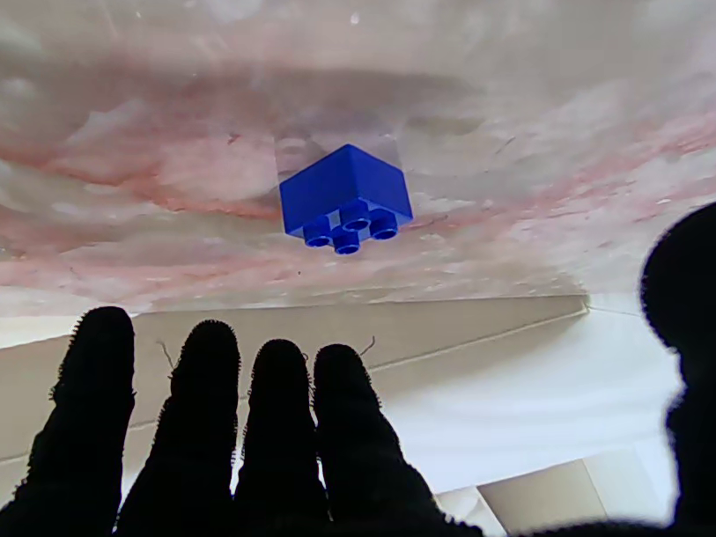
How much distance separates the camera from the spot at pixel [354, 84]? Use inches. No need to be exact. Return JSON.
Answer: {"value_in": 5}
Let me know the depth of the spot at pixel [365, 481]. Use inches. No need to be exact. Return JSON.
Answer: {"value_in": 4}
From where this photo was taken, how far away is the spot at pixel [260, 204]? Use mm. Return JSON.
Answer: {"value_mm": 187}
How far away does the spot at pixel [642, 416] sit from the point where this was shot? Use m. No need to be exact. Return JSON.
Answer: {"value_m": 0.43}
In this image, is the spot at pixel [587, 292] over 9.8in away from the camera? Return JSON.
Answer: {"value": true}
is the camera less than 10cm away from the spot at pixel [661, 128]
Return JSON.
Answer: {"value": false}
